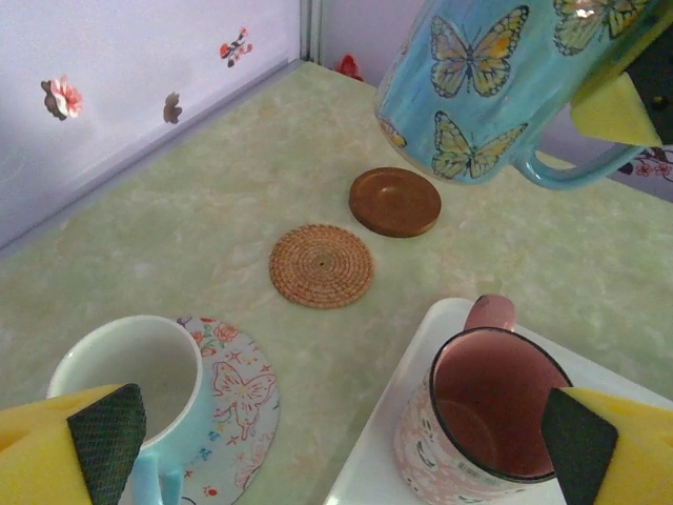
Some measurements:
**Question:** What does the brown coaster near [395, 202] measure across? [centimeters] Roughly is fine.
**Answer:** 11 centimeters, roughly.

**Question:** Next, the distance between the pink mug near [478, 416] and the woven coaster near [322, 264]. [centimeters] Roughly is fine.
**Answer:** I'd say 20 centimeters.

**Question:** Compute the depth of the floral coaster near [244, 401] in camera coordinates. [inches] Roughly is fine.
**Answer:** It's about 13 inches away.

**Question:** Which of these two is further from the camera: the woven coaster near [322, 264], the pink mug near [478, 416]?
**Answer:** the woven coaster

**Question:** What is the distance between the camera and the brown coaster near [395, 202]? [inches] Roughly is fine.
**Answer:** Looks like 19 inches.

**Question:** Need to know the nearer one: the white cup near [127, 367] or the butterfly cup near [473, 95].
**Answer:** The butterfly cup, it seems.

